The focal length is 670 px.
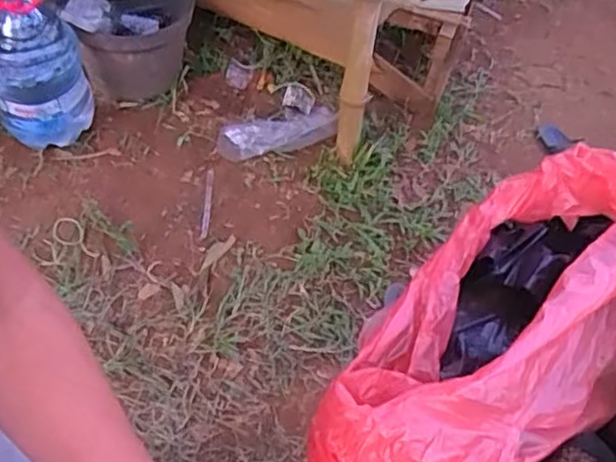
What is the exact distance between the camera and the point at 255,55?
206.7cm

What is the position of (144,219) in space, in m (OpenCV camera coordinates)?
(-0.416, -0.030, 1.669)

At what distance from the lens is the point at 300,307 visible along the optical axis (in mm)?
1596

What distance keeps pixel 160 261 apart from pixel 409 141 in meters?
0.794

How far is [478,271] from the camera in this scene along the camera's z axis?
756 mm

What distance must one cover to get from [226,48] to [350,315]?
98.1 cm

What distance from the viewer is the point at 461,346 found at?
0.709 metres

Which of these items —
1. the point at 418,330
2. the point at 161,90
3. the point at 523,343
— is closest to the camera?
the point at 523,343

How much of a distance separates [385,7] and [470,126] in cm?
47.7

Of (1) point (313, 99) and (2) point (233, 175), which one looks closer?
(2) point (233, 175)

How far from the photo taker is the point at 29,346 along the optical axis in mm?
394

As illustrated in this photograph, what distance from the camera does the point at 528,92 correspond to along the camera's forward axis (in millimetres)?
2165

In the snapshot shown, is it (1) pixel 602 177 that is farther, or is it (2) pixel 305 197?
(2) pixel 305 197

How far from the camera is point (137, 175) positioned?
177.7 cm

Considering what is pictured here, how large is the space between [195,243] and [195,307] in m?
0.181

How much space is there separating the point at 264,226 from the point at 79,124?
0.639m

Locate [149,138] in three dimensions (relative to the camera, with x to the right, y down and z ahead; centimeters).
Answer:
(-44.5, -25.8, 183.7)

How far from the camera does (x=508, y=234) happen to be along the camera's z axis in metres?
0.818

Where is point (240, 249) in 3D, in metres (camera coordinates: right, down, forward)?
(-0.171, 0.045, 1.662)

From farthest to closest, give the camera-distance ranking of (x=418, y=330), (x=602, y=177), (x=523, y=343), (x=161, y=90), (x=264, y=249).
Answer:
(x=161, y=90)
(x=264, y=249)
(x=602, y=177)
(x=418, y=330)
(x=523, y=343)

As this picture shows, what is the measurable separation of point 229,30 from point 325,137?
56.2cm

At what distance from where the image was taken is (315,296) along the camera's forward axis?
1614mm
